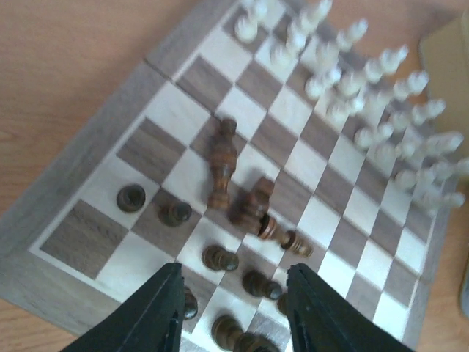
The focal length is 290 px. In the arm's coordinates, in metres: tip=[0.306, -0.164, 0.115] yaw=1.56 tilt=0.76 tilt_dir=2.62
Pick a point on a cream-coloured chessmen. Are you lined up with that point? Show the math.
Cream-coloured chessmen: at (316, 86)
Going straight down, the gripper lands at: (179, 264)
Gap right in the image ≈ 0.096 m
Gap up in the image ≈ 0.127 m
Image right, in the arm's axes = (cos(yaw), sin(yaw)) = (cos(1.56), sin(1.56)) = (0.011, 1.000)
Image up, in the arm's axes = (-sin(yaw), cos(yaw)) = (-1.000, 0.011)
Move = gap right · image right + gap up · image up = 0.096 · (0.011, 1.000) + 0.127 · (-1.000, 0.011) = (-0.126, 0.097) m
Goal = tip + move = (0.306, -0.164) + (-0.126, 0.097) = (0.180, -0.067) m
Length of the move = √((-0.126)² + 0.097²) = 0.159 m
Lined up (within 0.02 m)? 0.159 ≥ 0.02, so no
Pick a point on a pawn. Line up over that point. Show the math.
Pawn: at (256, 284)
Going straight down, the gripper lands at: (179, 264)
Gap right in the image ≈ 0.043 m
Gap up in the image ≈ -0.012 m
Image right, in the arm's axes = (cos(yaw), sin(yaw)) = (cos(1.56), sin(1.56)) = (0.011, 1.000)
Image up, in the arm's axes = (-sin(yaw), cos(yaw)) = (-1.000, 0.011)
Move = gap right · image right + gap up · image up = 0.043 · (0.011, 1.000) + (-0.012) · (-1.000, 0.011) = (0.012, 0.043) m
Goal = tip + move = (0.306, -0.164) + (0.012, 0.043) = (0.318, -0.121) m
Length of the move = √(0.012² + 0.043²) = 0.045 m
Already lined up (within 0.02 m)? 0.045 ≥ 0.02, so no
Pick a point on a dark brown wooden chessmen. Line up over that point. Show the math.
Dark brown wooden chessmen: at (223, 157)
Going straight down, the gripper lands at: (179, 264)
Gap right in the image ≈ 0.019 m
Gap up in the image ≈ 0.061 m
Image right, in the arm's axes = (cos(yaw), sin(yaw)) = (cos(1.56), sin(1.56)) = (0.011, 1.000)
Image up, in the arm's axes = (-sin(yaw), cos(yaw)) = (-1.000, 0.011)
Move = gap right · image right + gap up · image up = 0.019 · (0.011, 1.000) + 0.061 · (-1.000, 0.011) = (-0.061, 0.020) m
Goal = tip + move = (0.306, -0.164) + (-0.061, 0.020) = (0.245, -0.144) m
Length of the move = √((-0.061)² + 0.020²) = 0.064 m
Already lined up (within 0.02 m)? 0.064 ≥ 0.02, so no
